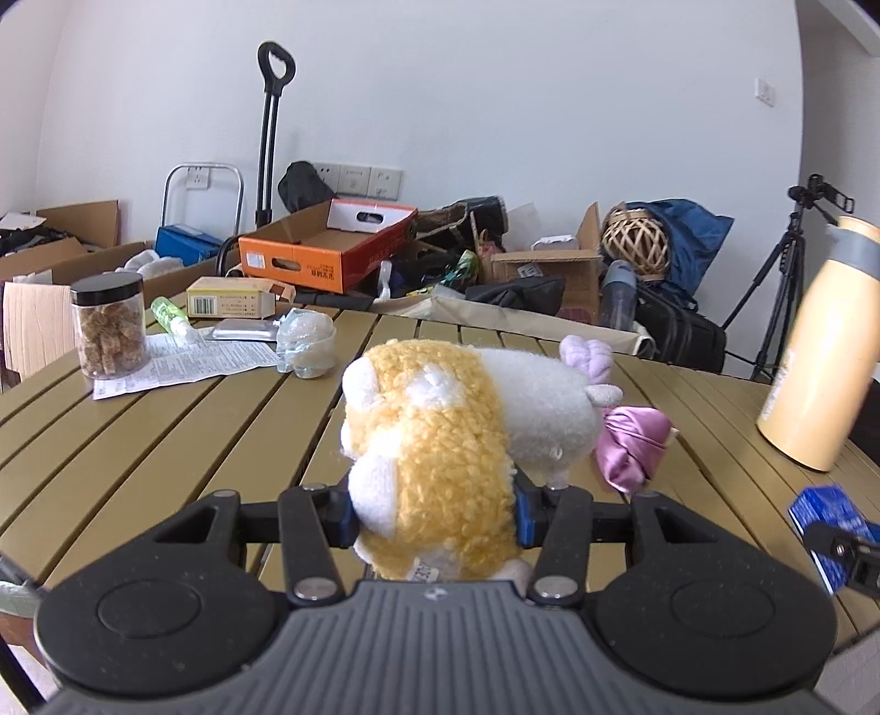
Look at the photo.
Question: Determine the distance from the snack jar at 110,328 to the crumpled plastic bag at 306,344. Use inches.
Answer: 8.2 in.

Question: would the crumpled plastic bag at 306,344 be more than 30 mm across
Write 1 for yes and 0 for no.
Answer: 1

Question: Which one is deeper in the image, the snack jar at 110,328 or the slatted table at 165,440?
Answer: The snack jar.

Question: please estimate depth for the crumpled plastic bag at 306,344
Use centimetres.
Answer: 37.1 cm.

